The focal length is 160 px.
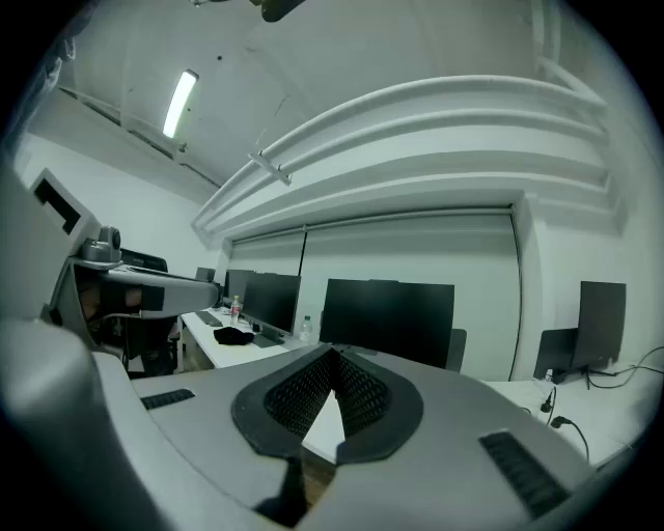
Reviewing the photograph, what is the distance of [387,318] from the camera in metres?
0.555

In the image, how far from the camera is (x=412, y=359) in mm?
468

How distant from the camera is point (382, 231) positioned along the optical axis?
1156 mm

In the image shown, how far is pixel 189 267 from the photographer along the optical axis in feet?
7.482

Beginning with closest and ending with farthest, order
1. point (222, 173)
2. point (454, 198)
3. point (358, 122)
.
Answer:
1. point (454, 198)
2. point (358, 122)
3. point (222, 173)

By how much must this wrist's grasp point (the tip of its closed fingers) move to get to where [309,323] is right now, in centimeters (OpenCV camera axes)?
(-12.4, 25.6, 71.3)

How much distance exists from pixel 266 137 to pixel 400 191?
2.343m

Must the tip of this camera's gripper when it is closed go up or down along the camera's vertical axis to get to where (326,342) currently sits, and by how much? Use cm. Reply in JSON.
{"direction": "down", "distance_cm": 28.8}

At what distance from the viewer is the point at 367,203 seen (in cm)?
107.8

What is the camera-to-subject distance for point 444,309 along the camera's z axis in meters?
0.461

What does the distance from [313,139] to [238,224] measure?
1609 mm

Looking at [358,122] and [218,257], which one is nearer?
[358,122]

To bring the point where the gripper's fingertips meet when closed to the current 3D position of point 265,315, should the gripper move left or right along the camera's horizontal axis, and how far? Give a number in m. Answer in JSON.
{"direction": "left", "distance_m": 0.404}

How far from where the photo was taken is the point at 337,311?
26.43 inches

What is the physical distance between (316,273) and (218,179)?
3.493 meters

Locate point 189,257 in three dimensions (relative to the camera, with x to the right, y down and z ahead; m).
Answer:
(-2.675, -0.162, 2.295)

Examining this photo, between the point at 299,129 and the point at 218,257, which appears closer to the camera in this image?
the point at 299,129

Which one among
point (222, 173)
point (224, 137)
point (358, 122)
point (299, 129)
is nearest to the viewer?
point (299, 129)

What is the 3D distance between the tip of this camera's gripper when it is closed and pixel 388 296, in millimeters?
522

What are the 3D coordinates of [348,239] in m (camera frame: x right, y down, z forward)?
(0.120, -0.230, 1.299)

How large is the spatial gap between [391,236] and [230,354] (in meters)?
1.219

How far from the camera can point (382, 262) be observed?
111.0 centimetres

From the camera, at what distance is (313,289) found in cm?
136.4

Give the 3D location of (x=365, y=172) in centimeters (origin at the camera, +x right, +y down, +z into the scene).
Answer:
(23.2, -68.4, 103.0)

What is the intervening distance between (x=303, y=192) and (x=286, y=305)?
3.378 feet

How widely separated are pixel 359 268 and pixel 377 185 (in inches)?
25.12

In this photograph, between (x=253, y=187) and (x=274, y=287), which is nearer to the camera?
(x=274, y=287)
